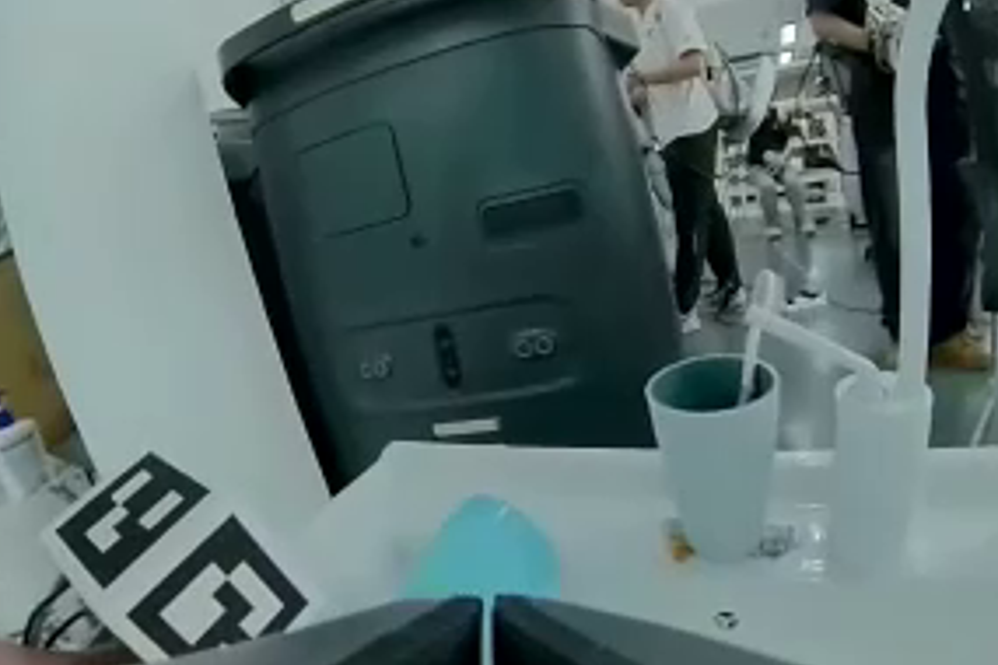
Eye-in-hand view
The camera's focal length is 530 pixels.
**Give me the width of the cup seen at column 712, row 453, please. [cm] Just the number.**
6.7

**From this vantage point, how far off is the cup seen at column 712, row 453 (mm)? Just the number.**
293

